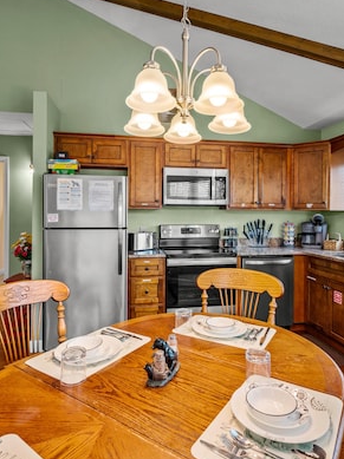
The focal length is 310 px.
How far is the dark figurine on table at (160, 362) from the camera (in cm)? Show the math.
Endpoints: (167, 340), (149, 387)
True span ≈ 17.4 cm
Span in the image = √((167 - 149)² + (387 - 340)²) = 50 px
Distance = focal length × true span / span in the image = 310 × 17.4 / 50 = 107.9 cm
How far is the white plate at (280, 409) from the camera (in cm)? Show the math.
Endpoints: (231, 396), (330, 428)
True span ≈ 26.9 cm
Span in the image = √((330 - 231)² + (428 - 396)²) = 104 px
Distance = focal length × true span / span in the image = 310 × 26.9 / 104 = 80.2 cm
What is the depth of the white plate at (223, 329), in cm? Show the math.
Endpoints: (191, 325), (247, 329)
True span ≈ 27.2 cm
Span in the image = √((247 - 191)² + (329 - 325)²) = 56 px
Distance = focal length × true span / span in the image = 310 × 27.2 / 56 = 150.6 cm
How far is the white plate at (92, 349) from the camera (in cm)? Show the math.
Endpoints: (54, 358), (121, 341)
True span ≈ 28.1 cm
Span in the image = √((121 - 54)² + (358 - 341)²) = 69 px
Distance = focal length × true span / span in the image = 310 × 28.1 / 69 = 126.2 cm
